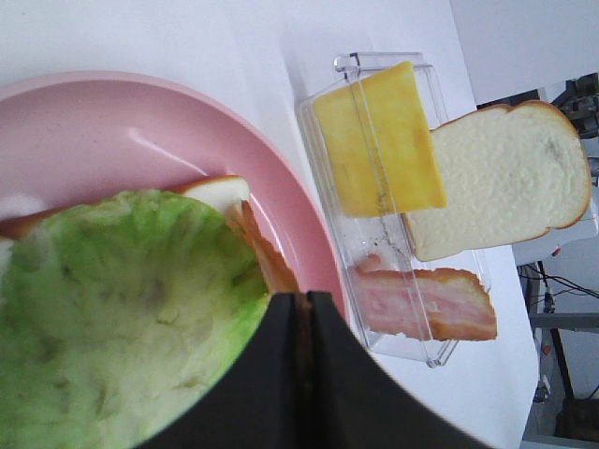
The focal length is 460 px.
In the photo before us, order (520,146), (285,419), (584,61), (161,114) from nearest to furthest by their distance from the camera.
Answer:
(285,419) → (161,114) → (520,146) → (584,61)

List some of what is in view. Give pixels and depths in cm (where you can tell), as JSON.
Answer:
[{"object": "leaf", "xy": [122, 309], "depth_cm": 15.1}, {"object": "strip", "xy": [267, 257]}]

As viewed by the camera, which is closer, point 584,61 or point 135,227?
point 135,227

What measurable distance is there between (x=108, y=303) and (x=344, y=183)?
0.579 feet

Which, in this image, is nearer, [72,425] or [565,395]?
[72,425]

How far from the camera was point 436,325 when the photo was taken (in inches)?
10.82

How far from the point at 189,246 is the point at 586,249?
125.70 inches

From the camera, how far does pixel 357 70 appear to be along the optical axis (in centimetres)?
26.8

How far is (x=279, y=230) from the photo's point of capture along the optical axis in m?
0.240

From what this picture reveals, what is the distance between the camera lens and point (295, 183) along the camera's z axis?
0.749 feet

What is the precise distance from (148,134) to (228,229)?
0.172 feet

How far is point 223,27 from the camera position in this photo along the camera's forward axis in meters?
0.257

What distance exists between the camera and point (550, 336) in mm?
3270

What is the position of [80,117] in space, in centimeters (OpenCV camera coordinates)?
(-7.8, -3.1, 16.6)

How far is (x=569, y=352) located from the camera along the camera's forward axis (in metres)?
3.237

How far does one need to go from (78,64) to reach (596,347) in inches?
148.30

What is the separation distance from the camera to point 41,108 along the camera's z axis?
0.493 ft

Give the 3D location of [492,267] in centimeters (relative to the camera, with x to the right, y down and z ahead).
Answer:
(23.6, 7.7, 56.2)
